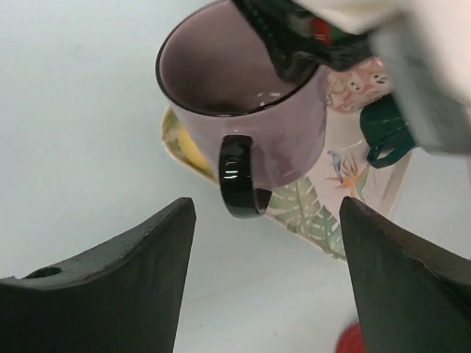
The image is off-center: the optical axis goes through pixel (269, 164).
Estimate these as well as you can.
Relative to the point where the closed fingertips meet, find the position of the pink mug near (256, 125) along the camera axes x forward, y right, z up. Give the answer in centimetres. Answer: (2.5, -0.5, 3.5)
